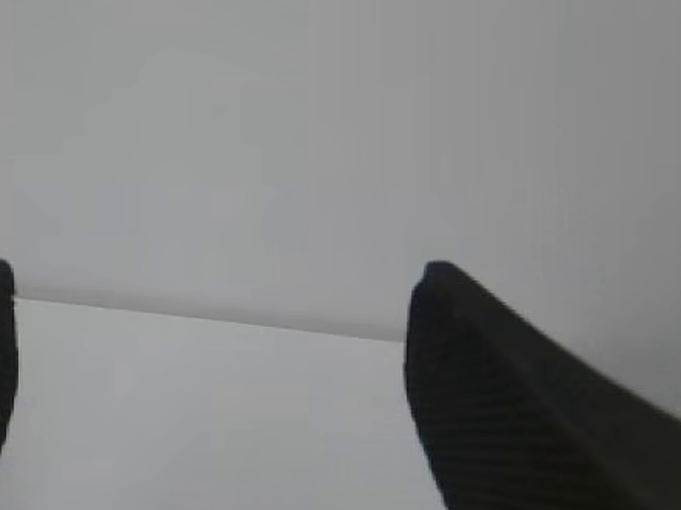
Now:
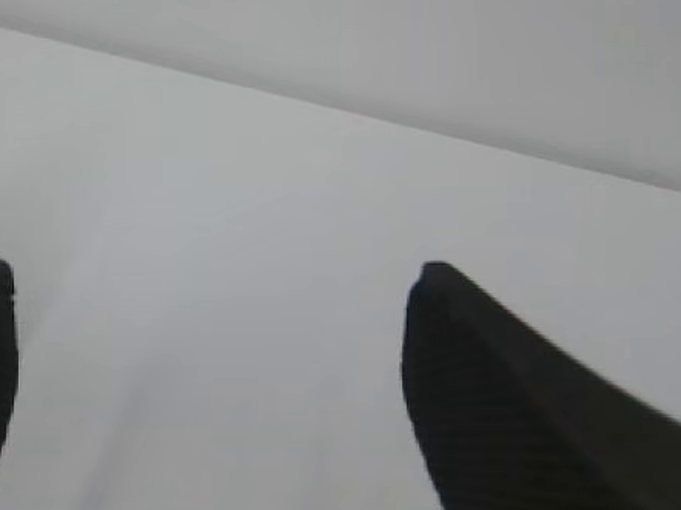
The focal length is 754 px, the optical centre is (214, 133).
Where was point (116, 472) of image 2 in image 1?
out of view
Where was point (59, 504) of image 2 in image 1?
out of view
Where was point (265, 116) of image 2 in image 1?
[176, 335]
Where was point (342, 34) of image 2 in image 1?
[228, 258]
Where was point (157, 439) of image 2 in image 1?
out of view
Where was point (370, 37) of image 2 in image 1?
[249, 258]
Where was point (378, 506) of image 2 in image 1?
out of view
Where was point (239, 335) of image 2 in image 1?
out of view
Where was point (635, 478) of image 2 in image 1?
on the gripper
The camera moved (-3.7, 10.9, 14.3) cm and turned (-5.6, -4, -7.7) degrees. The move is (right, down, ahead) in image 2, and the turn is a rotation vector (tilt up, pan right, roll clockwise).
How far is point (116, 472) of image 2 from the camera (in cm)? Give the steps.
Match in image 1: out of view, so can't triangulate
Depth by eye ≈ 25.4 cm
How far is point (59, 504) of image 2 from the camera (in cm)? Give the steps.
Match in image 1: out of view, so can't triangulate
Depth by eye ≈ 24.3 cm
